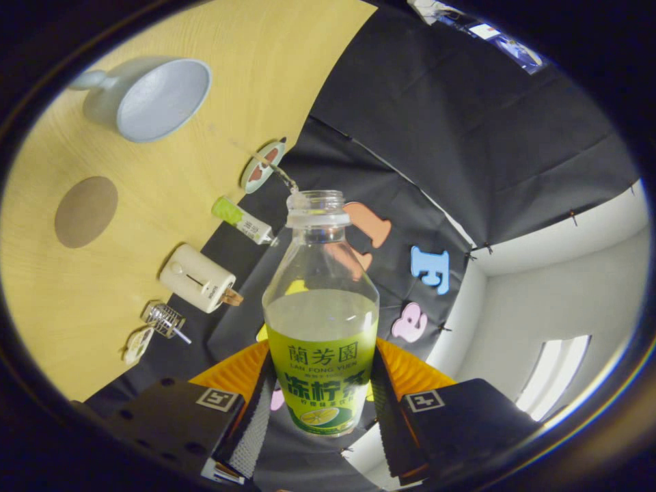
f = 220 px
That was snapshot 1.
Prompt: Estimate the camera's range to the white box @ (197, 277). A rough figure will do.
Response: The camera is 497 millimetres from the white box @ (197, 277).

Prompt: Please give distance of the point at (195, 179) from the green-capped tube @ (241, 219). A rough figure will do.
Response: They're about 196 millimetres apart.

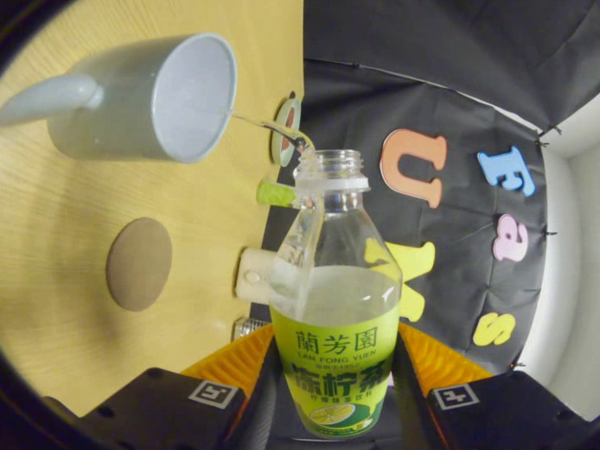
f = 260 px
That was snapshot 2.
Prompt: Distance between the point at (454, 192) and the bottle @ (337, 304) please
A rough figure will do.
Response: roughly 986 millimetres

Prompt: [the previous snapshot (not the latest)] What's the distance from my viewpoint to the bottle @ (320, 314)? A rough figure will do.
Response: I'd say 92 millimetres.

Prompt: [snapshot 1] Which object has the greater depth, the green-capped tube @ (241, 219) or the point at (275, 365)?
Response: That would be the green-capped tube @ (241, 219).

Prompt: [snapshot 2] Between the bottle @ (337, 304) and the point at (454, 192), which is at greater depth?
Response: The point at (454, 192) is the farther one.

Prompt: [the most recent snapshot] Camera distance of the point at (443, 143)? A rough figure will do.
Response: Its depth is about 869 millimetres.

